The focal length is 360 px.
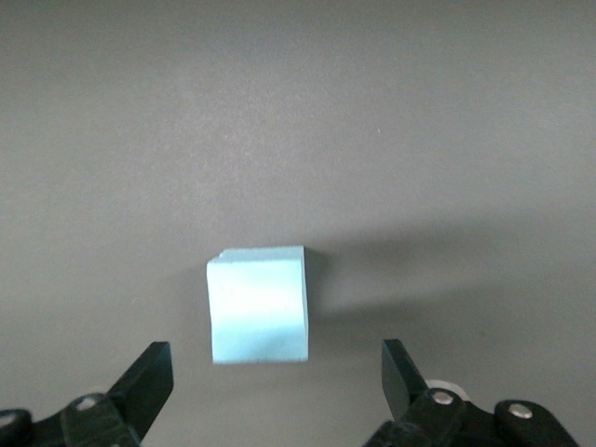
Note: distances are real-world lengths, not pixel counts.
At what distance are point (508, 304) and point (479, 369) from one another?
0.177ft

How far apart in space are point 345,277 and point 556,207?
0.528ft

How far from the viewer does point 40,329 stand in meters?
0.278

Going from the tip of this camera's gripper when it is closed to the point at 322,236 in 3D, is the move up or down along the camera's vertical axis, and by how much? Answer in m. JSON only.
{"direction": "up", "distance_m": 0.056}

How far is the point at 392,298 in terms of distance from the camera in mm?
268

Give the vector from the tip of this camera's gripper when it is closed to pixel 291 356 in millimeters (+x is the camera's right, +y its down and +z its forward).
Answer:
(5, 12, 45)

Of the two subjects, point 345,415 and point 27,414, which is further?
point 345,415

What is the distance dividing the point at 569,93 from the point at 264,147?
0.220m

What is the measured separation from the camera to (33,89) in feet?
0.870

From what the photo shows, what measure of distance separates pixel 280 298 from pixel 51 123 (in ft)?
0.717

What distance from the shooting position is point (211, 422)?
0.916 ft

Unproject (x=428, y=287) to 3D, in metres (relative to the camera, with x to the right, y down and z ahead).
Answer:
(0.095, 0.044, 0.266)

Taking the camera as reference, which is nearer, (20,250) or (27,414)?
(27,414)

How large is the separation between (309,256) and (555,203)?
182mm

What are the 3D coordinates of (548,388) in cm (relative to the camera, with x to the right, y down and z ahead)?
(18.6, 12.1, 26.9)

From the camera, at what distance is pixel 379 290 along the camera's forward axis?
26.8cm

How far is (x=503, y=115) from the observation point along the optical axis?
0.840ft

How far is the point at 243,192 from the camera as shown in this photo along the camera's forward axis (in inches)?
10.47

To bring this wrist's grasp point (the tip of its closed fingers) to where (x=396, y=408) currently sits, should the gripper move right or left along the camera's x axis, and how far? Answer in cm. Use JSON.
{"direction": "right", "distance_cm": 4.5}

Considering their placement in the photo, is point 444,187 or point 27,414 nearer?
point 27,414

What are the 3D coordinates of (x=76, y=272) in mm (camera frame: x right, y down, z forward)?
(-172, 34, 274)

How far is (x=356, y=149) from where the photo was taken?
0.261 m

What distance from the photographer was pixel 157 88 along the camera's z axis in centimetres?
26.3

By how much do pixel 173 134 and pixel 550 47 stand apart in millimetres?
276

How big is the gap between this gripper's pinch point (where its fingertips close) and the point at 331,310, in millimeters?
111
